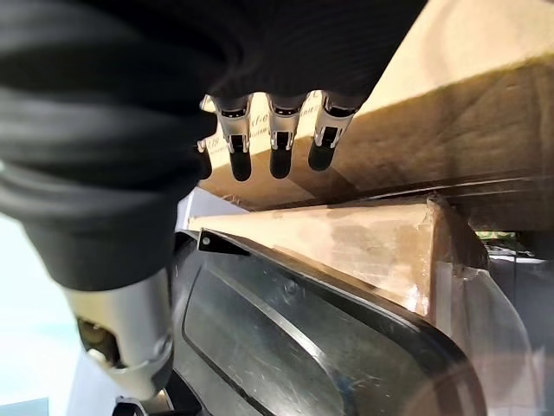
which one closer to camera, the spot at pixel (385, 341) or the spot at pixel (548, 159)? The spot at pixel (385, 341) is closer to the camera.
Checking: how far is the spot at pixel (428, 377) from my camera right now, in centimeters? Roughly is fine. The depth is 13 cm.
Looking at this photo, is the spot at pixel (169, 373) or the spot at pixel (454, 28) farther from where the picture was taken? The spot at pixel (454, 28) is the farther one.
Estimate depth: the spot at pixel (479, 125). I need it in centimeters. Roughly is fine. Looks like 16 cm.
What's the camera's distance to the spot at pixel (138, 89), in centimeters? Roughly is fine. The camera is 5 cm from the spot at pixel (138, 89).
